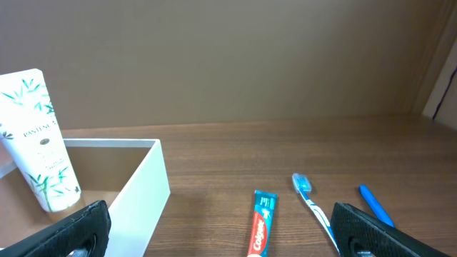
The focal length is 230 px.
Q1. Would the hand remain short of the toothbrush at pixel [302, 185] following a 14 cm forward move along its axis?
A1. yes

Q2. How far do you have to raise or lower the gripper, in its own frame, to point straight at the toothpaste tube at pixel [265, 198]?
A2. down 17.1 cm

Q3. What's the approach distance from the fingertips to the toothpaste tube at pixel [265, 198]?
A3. 20.1 cm

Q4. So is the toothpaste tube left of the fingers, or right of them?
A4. right

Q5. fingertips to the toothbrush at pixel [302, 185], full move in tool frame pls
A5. right 12.1 cm, down 16.8 cm, forward 23.0 cm

